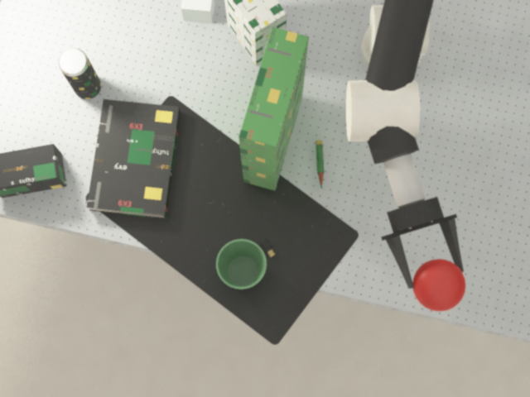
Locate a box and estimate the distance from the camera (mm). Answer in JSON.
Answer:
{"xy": [254, 23], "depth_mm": 1565}

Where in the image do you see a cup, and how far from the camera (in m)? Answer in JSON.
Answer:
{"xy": [241, 264], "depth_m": 1.629}

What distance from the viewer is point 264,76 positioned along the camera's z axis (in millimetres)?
1395

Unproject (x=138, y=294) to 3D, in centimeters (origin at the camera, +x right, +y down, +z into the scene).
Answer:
(-32.3, 24.7, 229.7)

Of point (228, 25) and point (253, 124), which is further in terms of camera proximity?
point (228, 25)

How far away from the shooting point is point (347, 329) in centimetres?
227.6

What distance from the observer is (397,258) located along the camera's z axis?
1284 millimetres

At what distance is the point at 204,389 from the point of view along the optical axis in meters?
2.245

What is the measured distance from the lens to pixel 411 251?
1637 millimetres

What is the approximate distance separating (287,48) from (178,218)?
16.38 inches

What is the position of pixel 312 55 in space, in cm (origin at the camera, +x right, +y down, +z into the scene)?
(9.1, -27.5, 172.0)

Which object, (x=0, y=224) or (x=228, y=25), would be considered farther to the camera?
(x=0, y=224)

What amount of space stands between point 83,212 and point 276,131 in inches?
18.43

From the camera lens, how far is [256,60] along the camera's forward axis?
66.51 inches

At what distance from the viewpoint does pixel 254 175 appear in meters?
1.593

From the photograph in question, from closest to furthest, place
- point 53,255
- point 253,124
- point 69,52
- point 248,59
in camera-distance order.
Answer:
1. point 253,124
2. point 69,52
3. point 248,59
4. point 53,255

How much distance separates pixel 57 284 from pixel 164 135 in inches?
31.80

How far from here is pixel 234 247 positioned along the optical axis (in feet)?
5.178

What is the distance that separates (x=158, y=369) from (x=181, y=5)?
98.5 centimetres
